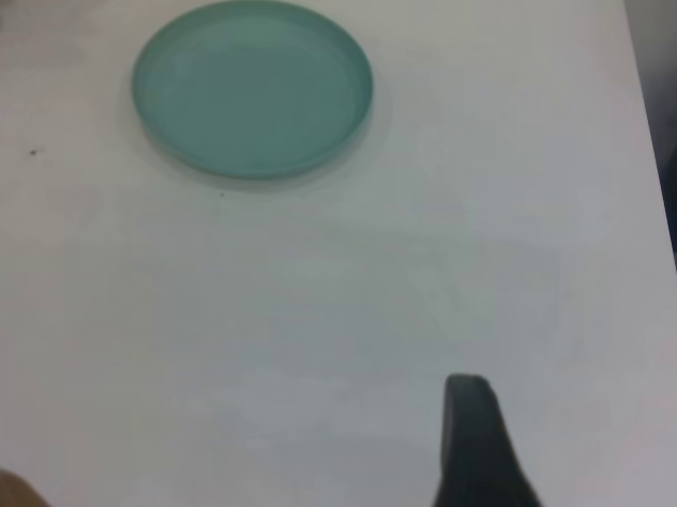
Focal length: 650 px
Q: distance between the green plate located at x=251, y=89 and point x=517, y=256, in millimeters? 271 mm
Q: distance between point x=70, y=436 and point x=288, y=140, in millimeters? 284 mm
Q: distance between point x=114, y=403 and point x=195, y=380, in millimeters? 54 mm
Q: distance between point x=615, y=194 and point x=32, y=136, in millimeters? 488 mm
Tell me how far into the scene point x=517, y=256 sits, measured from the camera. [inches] 20.3 in
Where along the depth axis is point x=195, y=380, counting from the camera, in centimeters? 44.3 cm
